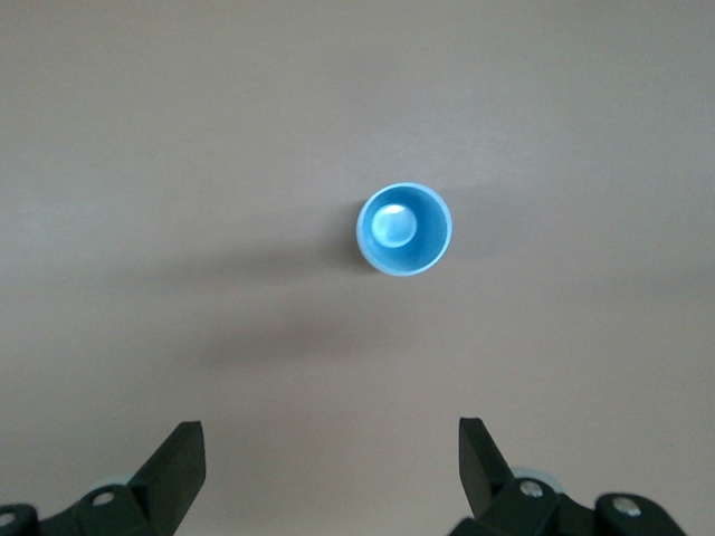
Would the jaws have to travel up or down in the wrist-cam image to be aimed directly at the light blue cup?
Up
Operator question: is the light blue cup to the gripper's left in this view?
No
